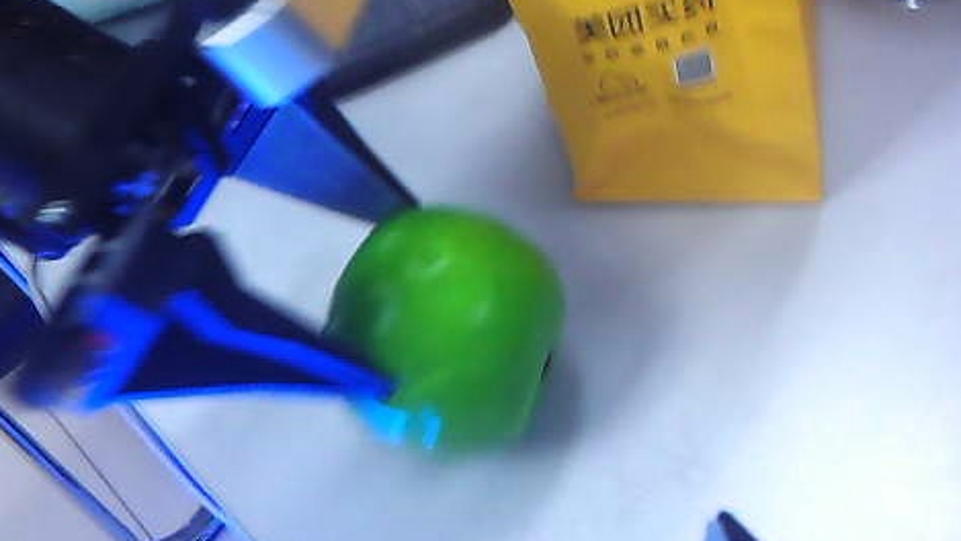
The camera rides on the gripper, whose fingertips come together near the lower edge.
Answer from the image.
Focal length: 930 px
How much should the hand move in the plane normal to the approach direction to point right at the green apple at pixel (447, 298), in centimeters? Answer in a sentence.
It's 1.0 cm right and 9.7 cm down in the gripper's frame.
